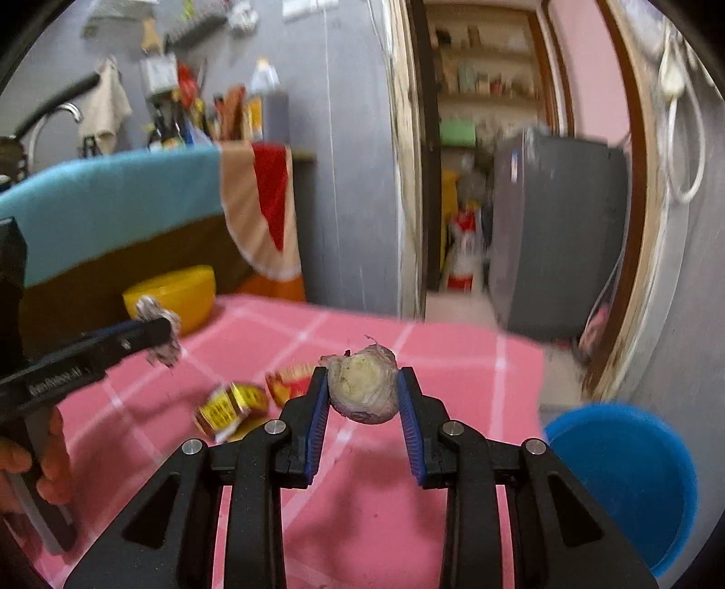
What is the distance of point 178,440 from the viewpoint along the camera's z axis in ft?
0.55

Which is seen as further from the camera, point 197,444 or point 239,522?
point 197,444

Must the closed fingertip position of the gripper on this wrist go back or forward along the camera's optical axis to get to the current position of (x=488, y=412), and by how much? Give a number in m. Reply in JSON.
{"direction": "forward", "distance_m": 0.048}

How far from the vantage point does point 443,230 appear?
1503 mm

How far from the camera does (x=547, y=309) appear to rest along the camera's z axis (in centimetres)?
94.2

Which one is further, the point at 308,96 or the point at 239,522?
the point at 308,96

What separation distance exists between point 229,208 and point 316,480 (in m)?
0.44

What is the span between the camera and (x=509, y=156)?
2.924 feet

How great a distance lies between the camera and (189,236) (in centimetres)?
37.1

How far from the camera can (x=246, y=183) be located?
1.438 feet

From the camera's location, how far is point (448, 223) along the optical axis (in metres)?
1.47

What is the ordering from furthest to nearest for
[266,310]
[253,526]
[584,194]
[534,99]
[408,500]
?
[534,99] > [584,194] > [266,310] > [408,500] > [253,526]

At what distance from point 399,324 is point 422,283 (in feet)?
1.58

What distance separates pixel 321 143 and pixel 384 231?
0.923ft

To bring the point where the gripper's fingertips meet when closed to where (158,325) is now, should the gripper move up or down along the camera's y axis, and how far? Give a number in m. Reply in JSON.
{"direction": "up", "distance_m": 0.021}

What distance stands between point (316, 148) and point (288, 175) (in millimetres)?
163

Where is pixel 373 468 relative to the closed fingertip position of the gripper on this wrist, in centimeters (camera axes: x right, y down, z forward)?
(0.7, 7.1, 2.8)

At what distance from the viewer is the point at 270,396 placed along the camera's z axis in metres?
0.23

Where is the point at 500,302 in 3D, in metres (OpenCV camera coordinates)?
(0.641, 0.002, 1.163)

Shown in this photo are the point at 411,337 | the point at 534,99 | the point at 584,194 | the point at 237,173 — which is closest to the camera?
the point at 411,337

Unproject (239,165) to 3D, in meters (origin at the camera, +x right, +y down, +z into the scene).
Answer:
(-0.207, -0.234, 0.404)

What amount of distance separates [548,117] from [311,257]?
5.801ft

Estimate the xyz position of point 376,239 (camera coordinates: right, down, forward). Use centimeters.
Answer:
(4.2, -15.6, 68.8)

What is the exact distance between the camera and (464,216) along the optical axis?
4.637 feet

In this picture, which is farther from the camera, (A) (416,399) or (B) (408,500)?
(B) (408,500)

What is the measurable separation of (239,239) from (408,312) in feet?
1.58

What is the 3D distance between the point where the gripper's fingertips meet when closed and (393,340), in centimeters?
16.9
